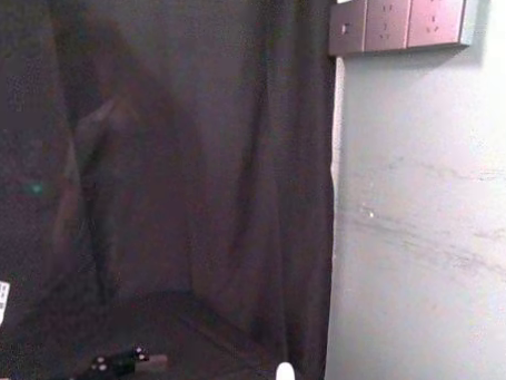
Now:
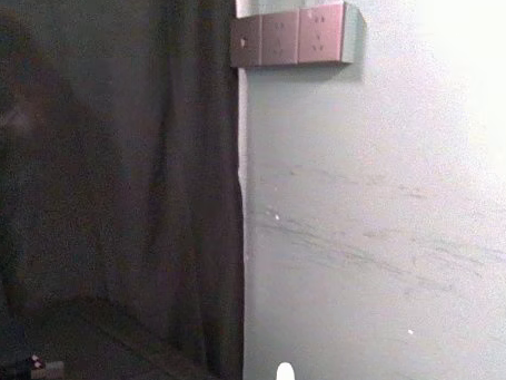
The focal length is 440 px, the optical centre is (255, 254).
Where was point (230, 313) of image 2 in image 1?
[315, 314]
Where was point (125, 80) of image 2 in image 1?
[220, 71]
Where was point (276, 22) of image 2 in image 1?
[383, 4]
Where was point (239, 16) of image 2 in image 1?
[340, 1]
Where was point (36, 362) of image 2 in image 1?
[140, 354]
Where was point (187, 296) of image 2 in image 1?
[271, 294]
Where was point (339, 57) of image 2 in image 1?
[457, 38]
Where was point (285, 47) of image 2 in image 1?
[392, 30]
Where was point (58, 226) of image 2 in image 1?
[149, 219]
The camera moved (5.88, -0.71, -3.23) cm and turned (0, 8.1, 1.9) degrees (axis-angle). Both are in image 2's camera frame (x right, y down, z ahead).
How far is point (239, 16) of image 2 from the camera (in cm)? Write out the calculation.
Match in image 1: (340, 1)
Lens distortion: small
Corrected for the turn = (340, 1) rotated by (0, -8.1, -1.9) degrees = (269, 3)
Parallax in x = 269 - 239 = 30 px
Pixels from centre = 269 - 255 = 14 px
Depth = (focal length · move right - pixels from centre · move ahead) / parallax = (440 · 5.88 - 14 · (-3.23)) / 30 = (2587.2 - (-45.22)) / 30 = 2632.42 / 30 = 87.7 cm
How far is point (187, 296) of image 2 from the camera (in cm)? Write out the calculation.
Match in image 1: (271, 294)
Lens distortion: small
Corrected for the turn = (271, 294) rotated by (0, -8.1, -1.9) degrees = (210, 295)
Parallax in x = 210 - 187 = 23 px
Pixels from centre = 210 - 255 = -45 px
Depth = (focal length · move right - pixels from centre · move ahead) / parallax = (440 · 5.88 - (-45) · (-3.23)) / 23 = (2587.2 - 145.35) / 23 = 2441.85 / 23 = 106.2 cm
